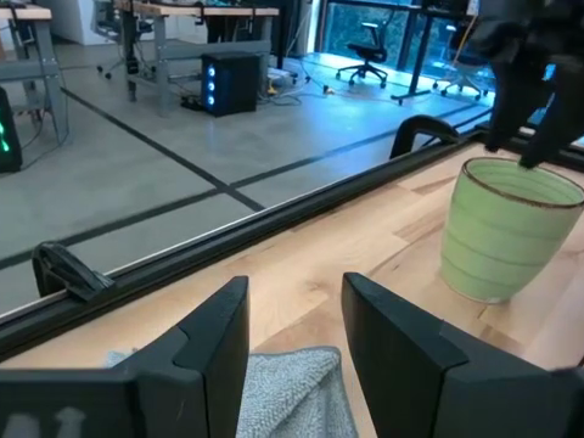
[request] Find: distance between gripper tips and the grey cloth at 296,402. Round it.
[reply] 0.14 m
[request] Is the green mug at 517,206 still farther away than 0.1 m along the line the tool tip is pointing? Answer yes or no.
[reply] Yes
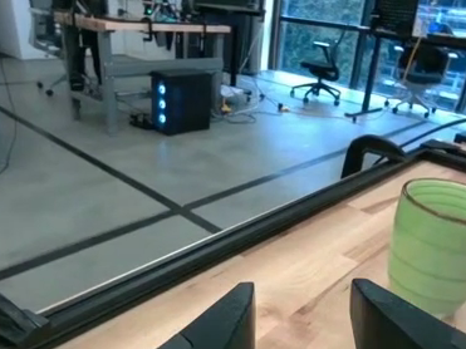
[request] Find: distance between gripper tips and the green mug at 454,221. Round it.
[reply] 0.23 m
